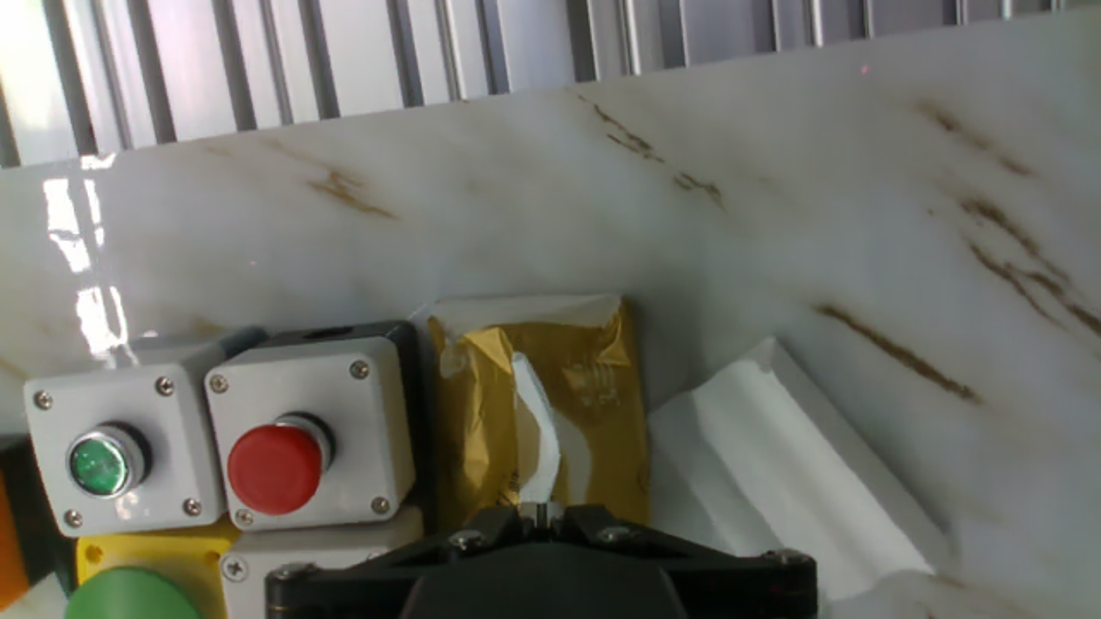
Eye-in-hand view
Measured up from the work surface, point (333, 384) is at 66 millimeters.
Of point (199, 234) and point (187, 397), point (187, 397) is higher.
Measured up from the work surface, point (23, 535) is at 25 millimeters.
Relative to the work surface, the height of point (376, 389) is 64 millimeters.
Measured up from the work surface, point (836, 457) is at 23 millimeters.
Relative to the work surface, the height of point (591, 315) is 35 millimeters.
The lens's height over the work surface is 339 millimeters.
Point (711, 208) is 0 millimeters above the work surface.
